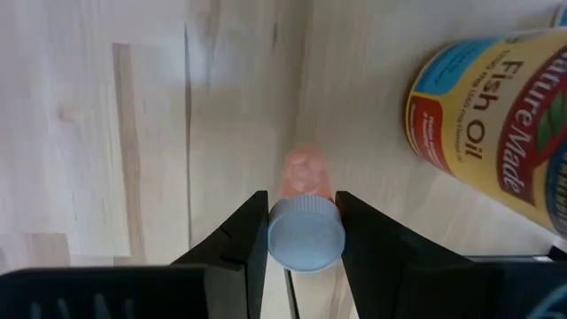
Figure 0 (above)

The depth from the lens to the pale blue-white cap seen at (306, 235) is 9.2 centimetres.
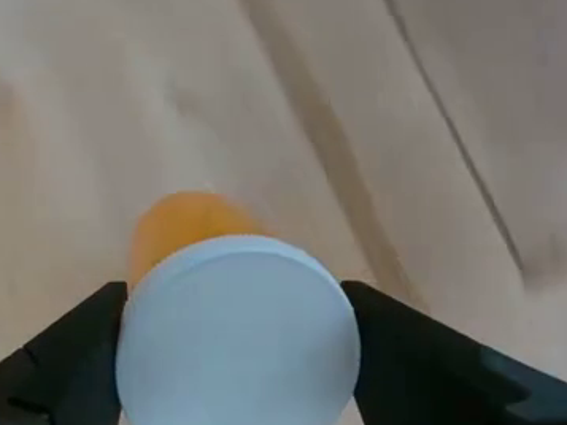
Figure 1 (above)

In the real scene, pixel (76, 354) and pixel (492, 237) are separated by 15.1 centimetres, point to point.
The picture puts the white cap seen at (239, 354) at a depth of 8.6 centimetres.
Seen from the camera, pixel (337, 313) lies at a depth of 8.9 centimetres.
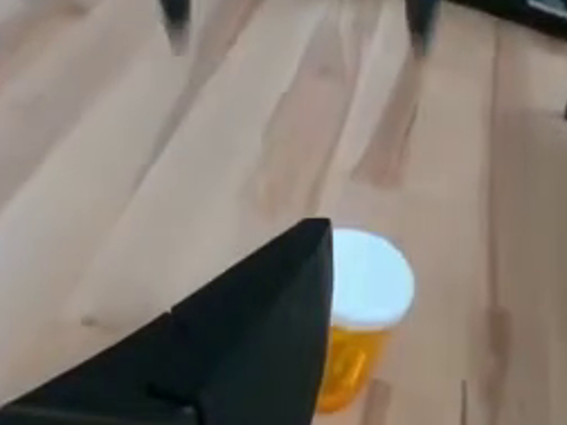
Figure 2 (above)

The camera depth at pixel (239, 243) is 37.5 centimetres.
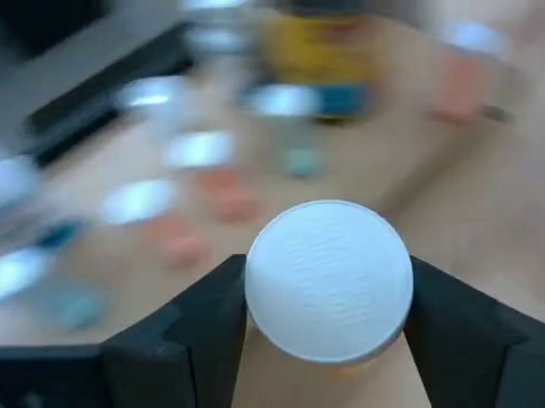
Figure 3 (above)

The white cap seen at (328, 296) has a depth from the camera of 9.4 centimetres.
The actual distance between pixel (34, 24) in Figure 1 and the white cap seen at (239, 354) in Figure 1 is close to 15.7 centimetres.
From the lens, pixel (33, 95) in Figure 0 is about 18.1 centimetres away.
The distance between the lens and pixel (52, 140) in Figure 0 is 19.0 centimetres.
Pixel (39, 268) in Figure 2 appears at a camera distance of 34.4 centimetres.
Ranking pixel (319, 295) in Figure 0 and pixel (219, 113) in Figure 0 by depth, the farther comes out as pixel (319, 295) in Figure 0.
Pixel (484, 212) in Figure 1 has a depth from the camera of 18.5 centimetres.
